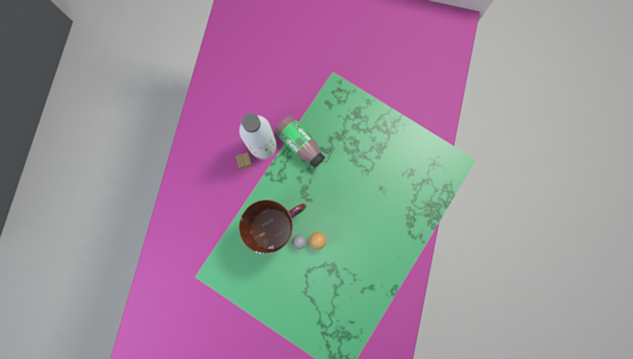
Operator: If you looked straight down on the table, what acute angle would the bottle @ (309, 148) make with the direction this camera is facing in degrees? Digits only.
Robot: 44
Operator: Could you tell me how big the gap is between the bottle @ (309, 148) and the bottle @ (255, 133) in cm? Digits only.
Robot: 0.6
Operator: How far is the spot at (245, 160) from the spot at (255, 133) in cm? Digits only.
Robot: 13.4
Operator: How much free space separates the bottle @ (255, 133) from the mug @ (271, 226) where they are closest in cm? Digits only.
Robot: 9.3
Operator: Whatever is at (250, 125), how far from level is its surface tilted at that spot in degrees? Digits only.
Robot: 0
